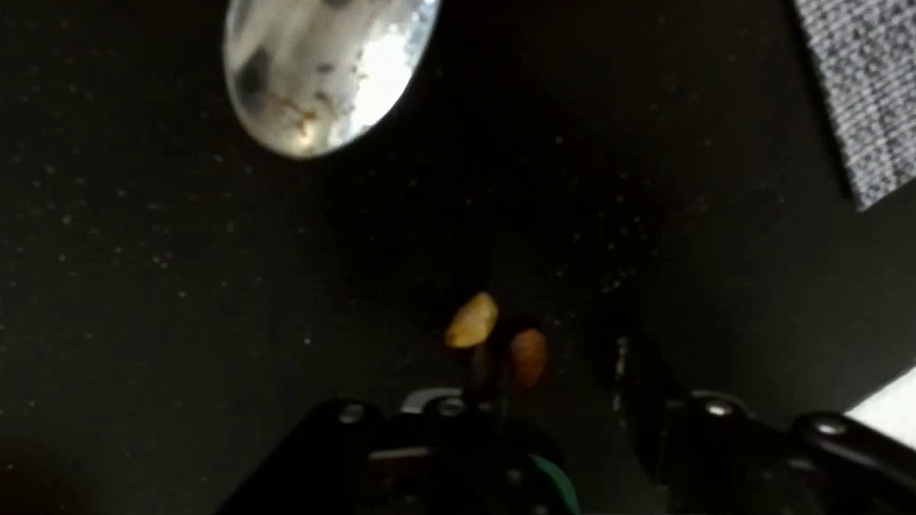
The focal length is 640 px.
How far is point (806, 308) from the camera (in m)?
0.165
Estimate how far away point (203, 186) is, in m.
0.136
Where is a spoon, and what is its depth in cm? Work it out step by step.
Pixel: (327, 68)
Endpoints: (224, 77), (412, 77)
Span in the image = 412 - 224 = 188 px
True span ≈ 3.2 cm
Distance = focal length · true span / span in the image = 640 · 3.2 / 188 = 10.9 cm
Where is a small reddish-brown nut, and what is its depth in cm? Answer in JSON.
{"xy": [528, 356], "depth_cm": 16.3}
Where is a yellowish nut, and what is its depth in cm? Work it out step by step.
Pixel: (471, 320)
Endpoints: (458, 349), (489, 294)
Span in the image = √((489 - 458)² + (349 - 294)²) = 63 px
True span ≈ 1.5 cm
Distance = focal length · true span / span in the image = 640 · 1.5 / 63 = 15.2 cm
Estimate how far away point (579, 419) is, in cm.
17.9
